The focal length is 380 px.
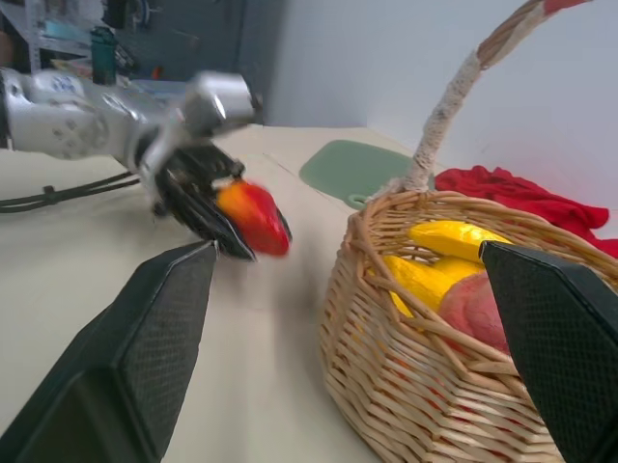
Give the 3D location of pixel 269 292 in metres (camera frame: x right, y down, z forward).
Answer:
(-0.030, 0.055, 0.338)

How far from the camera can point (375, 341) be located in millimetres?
204

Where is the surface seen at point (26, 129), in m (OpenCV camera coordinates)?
(-0.195, -0.071, 0.264)

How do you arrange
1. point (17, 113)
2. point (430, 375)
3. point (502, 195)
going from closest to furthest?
point (430, 375) → point (17, 113) → point (502, 195)

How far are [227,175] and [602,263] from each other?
290 mm

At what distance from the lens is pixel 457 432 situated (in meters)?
0.184

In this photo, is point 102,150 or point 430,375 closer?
point 430,375

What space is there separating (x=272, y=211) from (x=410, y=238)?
0.119 metres

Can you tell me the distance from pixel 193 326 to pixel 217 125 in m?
0.206

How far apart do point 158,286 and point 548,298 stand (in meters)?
0.073

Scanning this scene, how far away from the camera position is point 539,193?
2.050 feet

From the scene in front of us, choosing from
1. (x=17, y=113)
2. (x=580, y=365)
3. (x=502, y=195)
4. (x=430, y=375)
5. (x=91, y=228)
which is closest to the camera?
(x=580, y=365)

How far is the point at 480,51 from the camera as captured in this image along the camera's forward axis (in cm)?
22.9

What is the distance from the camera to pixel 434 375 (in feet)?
0.597

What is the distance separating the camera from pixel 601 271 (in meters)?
0.274

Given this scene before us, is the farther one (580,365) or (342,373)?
(342,373)

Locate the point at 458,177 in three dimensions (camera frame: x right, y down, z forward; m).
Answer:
(0.278, -0.094, 0.685)

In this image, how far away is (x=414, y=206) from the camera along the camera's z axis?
0.318 m

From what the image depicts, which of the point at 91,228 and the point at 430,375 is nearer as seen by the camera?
the point at 430,375

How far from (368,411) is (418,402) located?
1.43 inches

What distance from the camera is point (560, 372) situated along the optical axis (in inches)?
2.72

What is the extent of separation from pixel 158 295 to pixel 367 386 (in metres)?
0.177

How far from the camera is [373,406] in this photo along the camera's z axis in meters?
0.211
